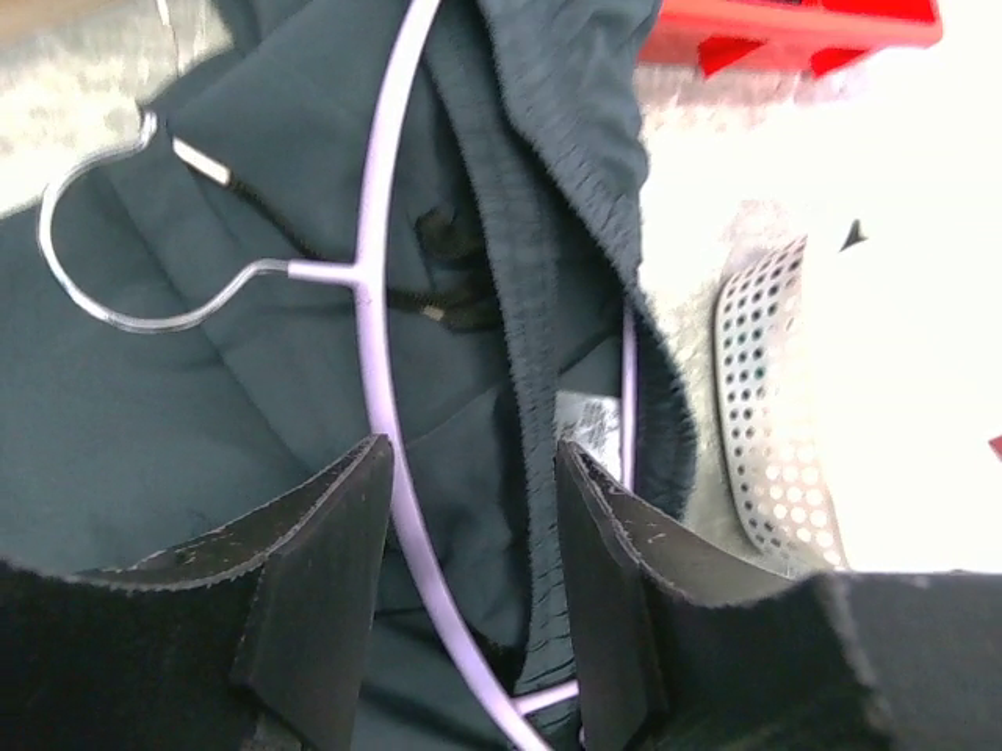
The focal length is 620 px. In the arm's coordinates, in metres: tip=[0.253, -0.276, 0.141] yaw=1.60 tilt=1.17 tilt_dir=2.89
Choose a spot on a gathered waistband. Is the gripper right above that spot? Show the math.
Gathered waistband: pixel (548, 174)
Where the gripper would land: (316, 470)
Error right in the picture ≈ 0.051 m
Error up in the picture ≈ 0.109 m
Picture right, in the arm's axes = (cos(yaw), sin(yaw)) = (cos(1.60), sin(1.60)) = (-0.029, 1.000)
Picture up, in the arm's axes = (-sin(yaw), cos(yaw)) = (-1.000, -0.029)
Move = error right × picture right + error up × picture up = 0.051 × (-0.029, 1.000) + 0.109 × (-1.000, -0.029) = (-0.110, 0.048) m
New position = tip + move = (0.253, -0.276) + (-0.110, 0.048) = (0.143, -0.228) m
Distance to move = √((-0.110)² + 0.048²) = 0.120 m
Lined up (within 0.02 m)? 0.120 ≥ 0.02, so no
